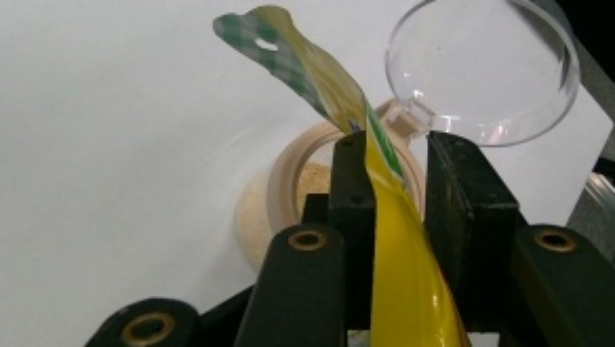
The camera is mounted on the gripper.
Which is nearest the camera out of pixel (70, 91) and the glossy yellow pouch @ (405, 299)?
glossy yellow pouch @ (405, 299)
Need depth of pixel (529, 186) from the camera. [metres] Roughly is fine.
0.37
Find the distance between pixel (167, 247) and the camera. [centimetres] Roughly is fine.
27
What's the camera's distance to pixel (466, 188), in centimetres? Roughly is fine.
8
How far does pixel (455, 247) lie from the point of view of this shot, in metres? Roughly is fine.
0.08
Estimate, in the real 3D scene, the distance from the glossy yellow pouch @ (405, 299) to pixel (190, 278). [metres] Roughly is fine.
0.21
